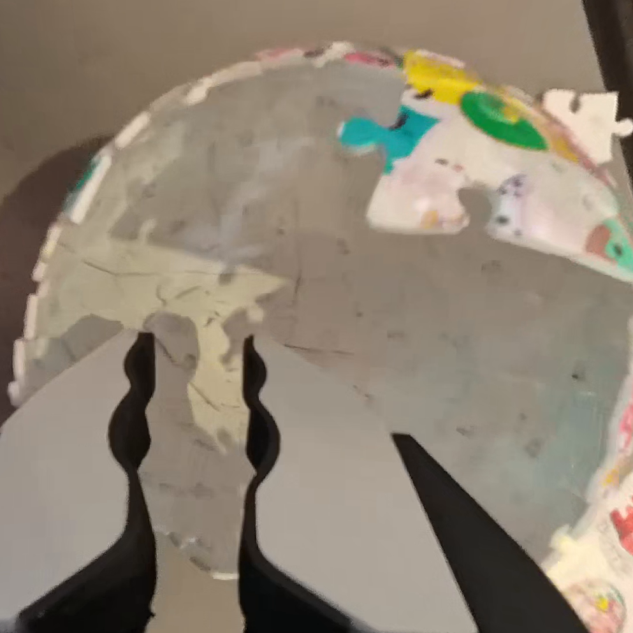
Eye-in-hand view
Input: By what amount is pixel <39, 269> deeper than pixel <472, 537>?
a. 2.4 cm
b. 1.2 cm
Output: a. 2.4 cm
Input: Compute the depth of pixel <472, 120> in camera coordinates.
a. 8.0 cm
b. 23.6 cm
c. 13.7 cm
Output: a. 8.0 cm
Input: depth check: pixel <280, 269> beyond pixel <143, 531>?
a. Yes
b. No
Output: a. Yes
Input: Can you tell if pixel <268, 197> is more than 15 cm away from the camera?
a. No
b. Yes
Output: a. No
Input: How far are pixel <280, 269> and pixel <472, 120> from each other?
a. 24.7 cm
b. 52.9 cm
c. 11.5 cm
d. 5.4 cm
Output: d. 5.4 cm
